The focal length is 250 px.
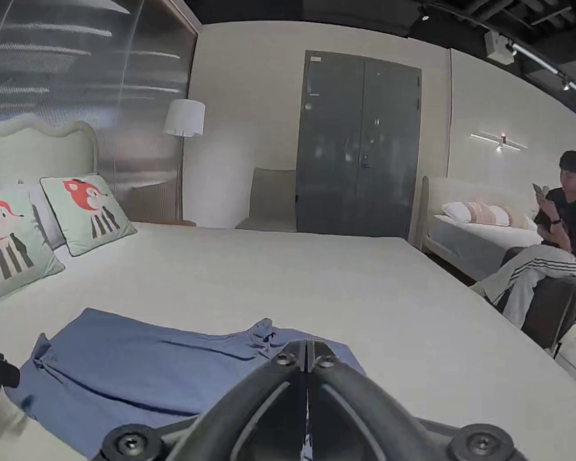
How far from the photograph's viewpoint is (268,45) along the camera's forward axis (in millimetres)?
2486

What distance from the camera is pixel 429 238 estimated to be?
2.589m

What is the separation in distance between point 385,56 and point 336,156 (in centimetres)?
146.6

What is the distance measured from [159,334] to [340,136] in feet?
8.966

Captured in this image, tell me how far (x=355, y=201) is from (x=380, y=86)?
4.745 ft

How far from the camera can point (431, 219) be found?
2589 mm

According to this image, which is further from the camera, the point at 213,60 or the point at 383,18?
the point at 213,60

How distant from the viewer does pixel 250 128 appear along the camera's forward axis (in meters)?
2.707

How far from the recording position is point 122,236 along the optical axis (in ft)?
3.492

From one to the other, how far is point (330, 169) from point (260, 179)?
102.3 cm

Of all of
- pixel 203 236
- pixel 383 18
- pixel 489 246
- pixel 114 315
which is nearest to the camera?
pixel 114 315

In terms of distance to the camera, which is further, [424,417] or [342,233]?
[342,233]

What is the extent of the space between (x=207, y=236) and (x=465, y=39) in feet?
13.463

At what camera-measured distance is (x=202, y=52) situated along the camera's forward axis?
252.4cm

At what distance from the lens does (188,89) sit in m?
2.633

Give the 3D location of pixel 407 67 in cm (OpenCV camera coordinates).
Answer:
(143.1, -204.7, 244.8)

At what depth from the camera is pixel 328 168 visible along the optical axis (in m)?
2.787

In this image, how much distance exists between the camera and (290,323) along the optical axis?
0.524 m

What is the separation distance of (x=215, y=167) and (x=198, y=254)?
2091 mm

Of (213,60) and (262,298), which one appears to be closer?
(262,298)

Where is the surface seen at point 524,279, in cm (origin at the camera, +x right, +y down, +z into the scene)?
(126.3, 26.6, 92.2)

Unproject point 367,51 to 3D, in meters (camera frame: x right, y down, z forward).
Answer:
(0.907, -2.190, 2.438)

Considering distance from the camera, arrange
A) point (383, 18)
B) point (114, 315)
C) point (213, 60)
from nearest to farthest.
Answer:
point (114, 315) → point (383, 18) → point (213, 60)
